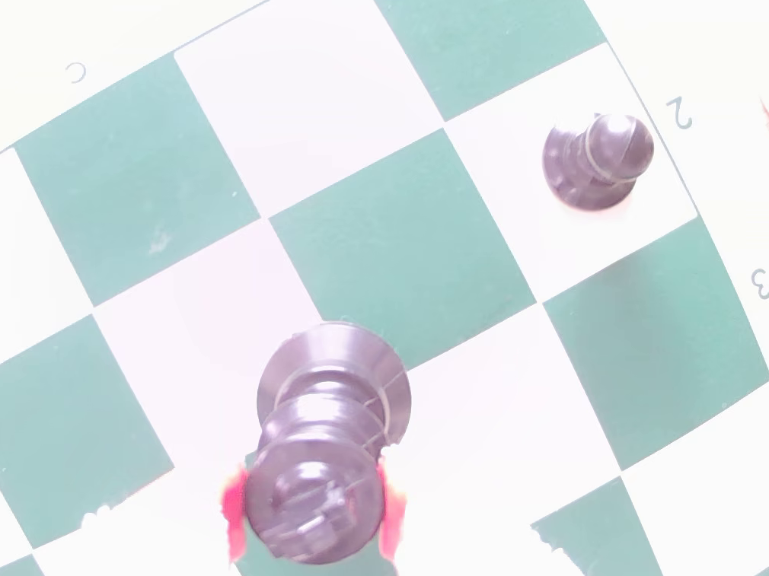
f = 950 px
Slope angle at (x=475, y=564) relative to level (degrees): 1 deg
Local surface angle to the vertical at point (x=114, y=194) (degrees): 90 deg
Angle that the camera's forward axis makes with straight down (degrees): 1 deg
